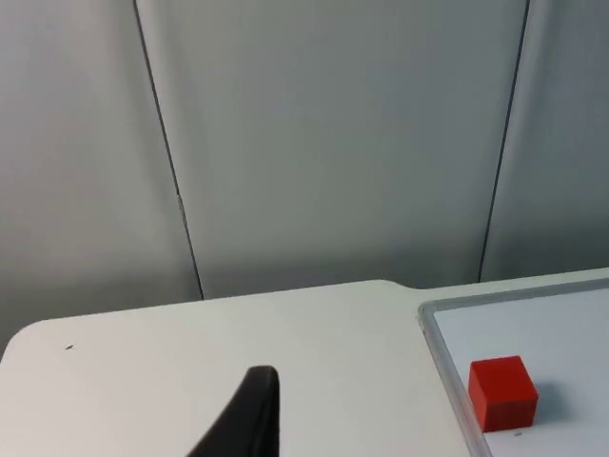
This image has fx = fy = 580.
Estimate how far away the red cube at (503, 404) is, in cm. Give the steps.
Physical size: about 6.8 cm
Opposite edges: (498, 358), (507, 429)
Size in the image = sqrt((507 - 498)^2 + (429 - 358)^2) = 72 px
Depth = focal length * physical size / size in the image = 580 * 6.8 / 72 = 54.8 cm
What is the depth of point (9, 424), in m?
0.637
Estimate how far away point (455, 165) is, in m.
0.727
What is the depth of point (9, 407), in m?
0.654
